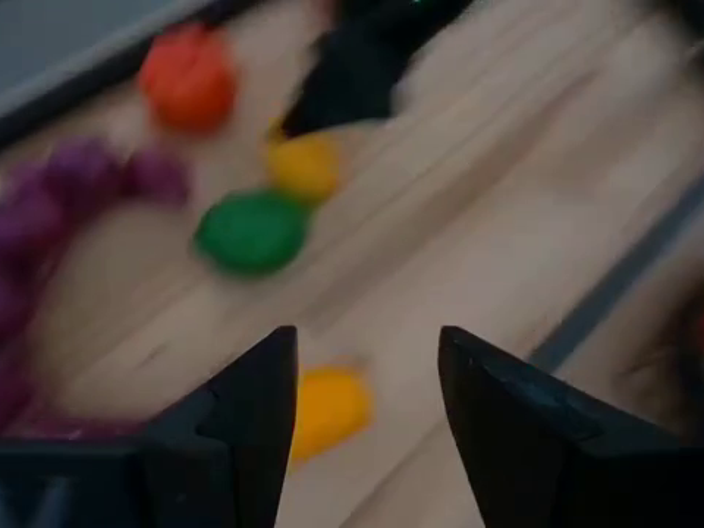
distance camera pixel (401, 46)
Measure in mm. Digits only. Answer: 295
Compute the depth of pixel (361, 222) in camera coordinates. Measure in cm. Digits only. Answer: 41.3
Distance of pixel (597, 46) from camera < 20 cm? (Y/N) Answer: N
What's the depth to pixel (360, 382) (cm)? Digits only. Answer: 34.6
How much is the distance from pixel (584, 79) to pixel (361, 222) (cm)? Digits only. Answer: 29.7
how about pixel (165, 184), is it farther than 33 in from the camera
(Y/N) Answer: N
